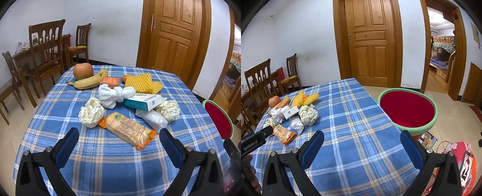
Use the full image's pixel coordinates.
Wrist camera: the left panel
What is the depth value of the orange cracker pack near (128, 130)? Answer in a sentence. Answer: The camera is 16.5 centimetres from the orange cracker pack near (128, 130).
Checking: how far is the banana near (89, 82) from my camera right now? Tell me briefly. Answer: Looks like 27.2 centimetres.
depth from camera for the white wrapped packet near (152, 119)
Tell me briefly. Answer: Close to 18.1 centimetres.
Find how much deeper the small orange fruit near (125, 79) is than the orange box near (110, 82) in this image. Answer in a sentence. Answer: It's 6.4 centimetres deeper.
